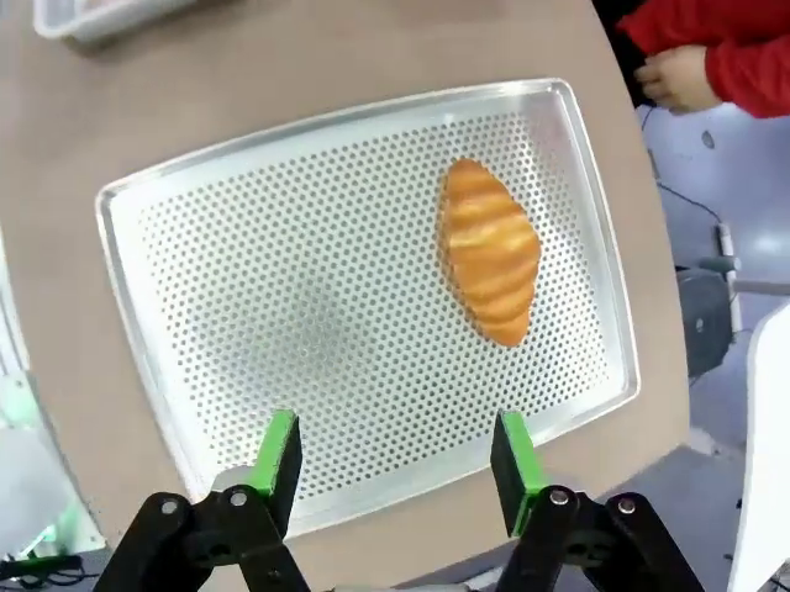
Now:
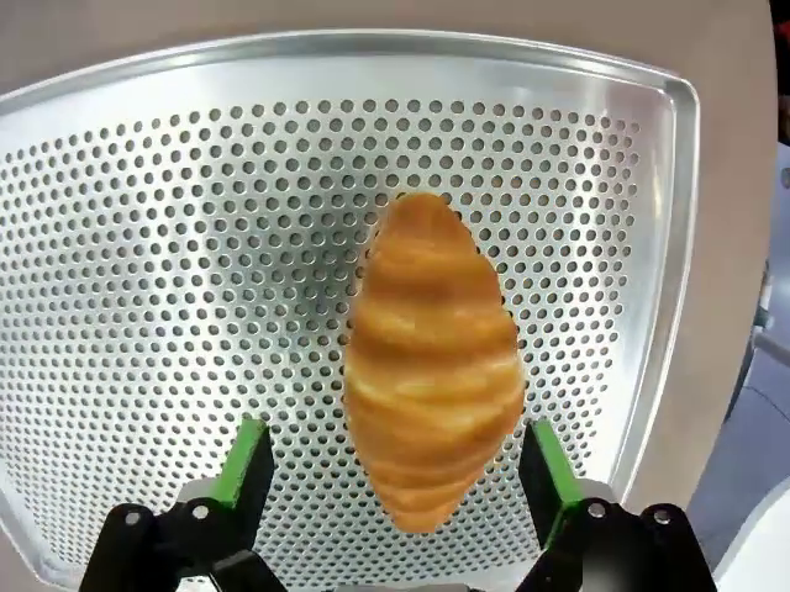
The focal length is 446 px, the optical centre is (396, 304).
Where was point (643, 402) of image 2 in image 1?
[608, 250]
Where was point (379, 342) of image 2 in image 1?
[466, 218]
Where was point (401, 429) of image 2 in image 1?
[490, 253]
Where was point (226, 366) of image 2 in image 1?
[384, 275]
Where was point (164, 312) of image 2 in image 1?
[343, 252]
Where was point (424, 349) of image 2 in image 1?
[486, 214]
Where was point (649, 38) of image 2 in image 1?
[535, 66]
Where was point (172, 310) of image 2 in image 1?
[348, 249]
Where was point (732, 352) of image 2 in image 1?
[652, 215]
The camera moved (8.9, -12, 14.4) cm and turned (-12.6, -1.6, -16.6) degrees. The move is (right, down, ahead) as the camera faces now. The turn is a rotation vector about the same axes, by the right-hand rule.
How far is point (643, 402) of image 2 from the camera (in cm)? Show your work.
Match in image 1: (608, 250)
Lens distortion: too large to triangulate
Depth by eye ≈ 20.6 cm
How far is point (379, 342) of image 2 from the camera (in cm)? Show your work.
Match in image 1: (466, 218)
Lens distortion: small
With the camera's turn undone = (466, 218) rotated by (12.6, 1.6, 16.6) degrees = (522, 139)
Parallax in y = 139 − 342 = -203 px
Pixels from centre = 139 − 304 = -165 px
Depth = (focal length × move down − pixels from centre × move ahead) / parallax = (446 × (-12) − (-165) × 14.4) / (-203) = (-5352 − (-2376)) / (-203) = -2976 / (-203) = 14.7 cm
